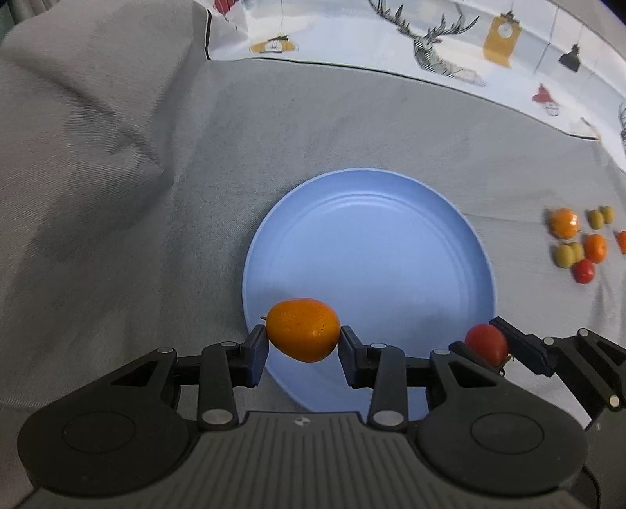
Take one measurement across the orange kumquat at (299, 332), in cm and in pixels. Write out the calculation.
Physical size ≈ 3.3 cm
Endpoints: (284, 353), (322, 302)
Size in pixels = √((322 − 284)² + (353 − 302)²) = 64 px
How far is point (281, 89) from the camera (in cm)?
27.8
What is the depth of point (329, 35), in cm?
31.9
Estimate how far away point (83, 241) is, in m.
0.14
